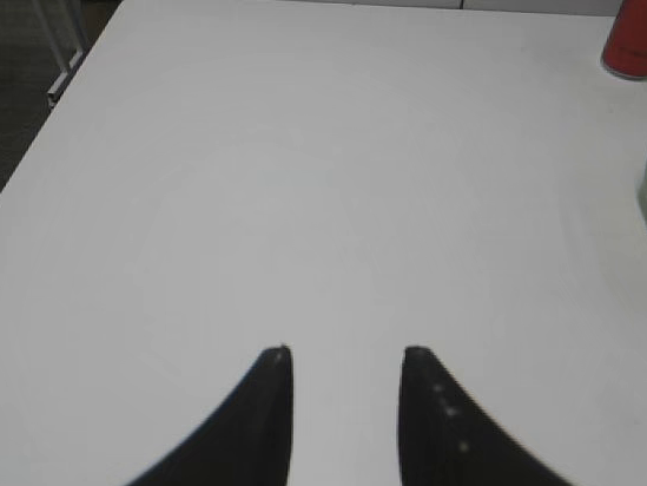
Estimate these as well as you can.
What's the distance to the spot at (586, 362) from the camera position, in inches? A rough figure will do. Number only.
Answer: 15
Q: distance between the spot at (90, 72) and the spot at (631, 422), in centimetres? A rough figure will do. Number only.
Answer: 58
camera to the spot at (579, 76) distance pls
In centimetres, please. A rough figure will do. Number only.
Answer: 58
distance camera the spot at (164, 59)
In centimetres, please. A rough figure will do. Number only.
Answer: 62
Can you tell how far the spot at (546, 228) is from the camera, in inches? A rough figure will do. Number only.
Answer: 18
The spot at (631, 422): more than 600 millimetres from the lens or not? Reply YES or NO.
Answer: NO.
